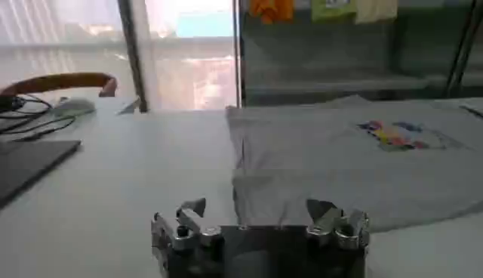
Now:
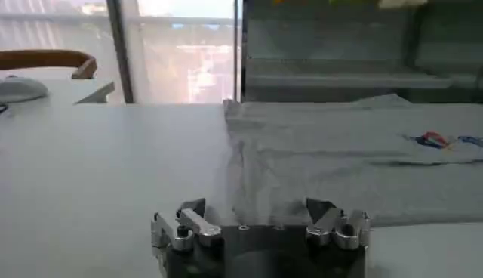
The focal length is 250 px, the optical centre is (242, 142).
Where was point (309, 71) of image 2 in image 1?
[301, 79]
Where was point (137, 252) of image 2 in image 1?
[180, 186]
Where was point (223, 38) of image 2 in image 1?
[224, 53]
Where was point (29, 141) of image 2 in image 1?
[97, 139]
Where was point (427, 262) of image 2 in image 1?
[334, 185]
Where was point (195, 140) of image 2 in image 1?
[206, 134]
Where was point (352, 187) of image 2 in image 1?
[305, 155]
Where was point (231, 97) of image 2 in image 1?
[234, 104]
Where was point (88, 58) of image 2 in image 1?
[110, 78]
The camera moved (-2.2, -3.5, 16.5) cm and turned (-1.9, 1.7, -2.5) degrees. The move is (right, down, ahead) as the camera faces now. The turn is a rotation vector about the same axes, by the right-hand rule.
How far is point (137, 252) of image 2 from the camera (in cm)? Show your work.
Match in image 1: (180, 186)
Lens distortion: small
Corrected for the turn = (180, 186) rotated by (1.9, -1.7, 2.5) degrees = (171, 175)
Shift in y = 175 − 252 = -77 px
Pixels from centre = 175 − 142 = 33 px
Depth = (focal length × move down − pixels from centre × move ahead) / shift = (250 × (-3.5) − 33 × 16.5) / (-77) = (-875 − 544.5) / (-77) = -1419.5 / (-77) = 18.4 cm
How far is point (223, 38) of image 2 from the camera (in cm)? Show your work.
Match in image 1: (224, 53)
Lens distortion: small
Corrected for the turn = (224, 53) rotated by (1.9, -1.7, 2.5) degrees = (220, 42)
Shift in y = 42 − 38 = 4 px, too small to triangulate
Depth by eye ≈ 151.1 cm
